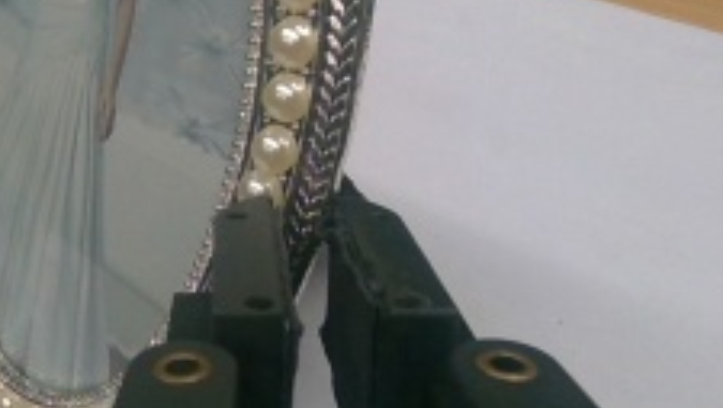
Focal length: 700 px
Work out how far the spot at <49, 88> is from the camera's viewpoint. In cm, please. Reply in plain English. Approximately 13.9 centimetres.
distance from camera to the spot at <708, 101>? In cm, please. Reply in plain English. I'd say 31.4 centimetres.
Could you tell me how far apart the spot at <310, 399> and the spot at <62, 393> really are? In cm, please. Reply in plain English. Around 6.6 centimetres, point to point.
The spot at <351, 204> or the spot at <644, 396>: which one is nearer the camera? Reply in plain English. The closer one is the spot at <351, 204>.
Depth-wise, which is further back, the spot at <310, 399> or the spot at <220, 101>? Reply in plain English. Looks like the spot at <310, 399>.
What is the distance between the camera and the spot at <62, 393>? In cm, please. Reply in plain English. Its depth is about 14.1 centimetres.
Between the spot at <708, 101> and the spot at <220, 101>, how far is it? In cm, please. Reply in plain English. I'd say 26.4 centimetres.
